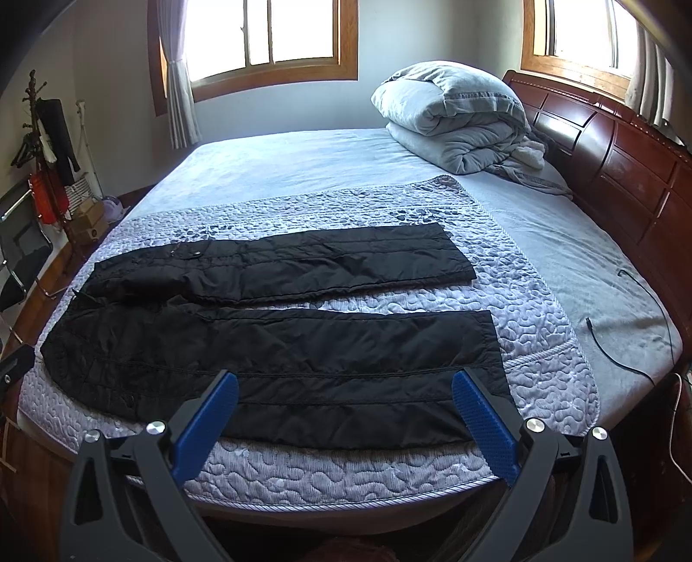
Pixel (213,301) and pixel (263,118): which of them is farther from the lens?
Pixel (263,118).
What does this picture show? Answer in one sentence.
A pair of black trousers lies spread out on a bed in a bedroom, with two gripper arms with blue pads in the foreground.
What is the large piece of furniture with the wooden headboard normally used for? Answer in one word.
Sleeping
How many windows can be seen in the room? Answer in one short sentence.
There are two windows.
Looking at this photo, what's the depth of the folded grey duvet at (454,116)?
~83.2 centimetres.
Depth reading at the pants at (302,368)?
~34.9 centimetres.
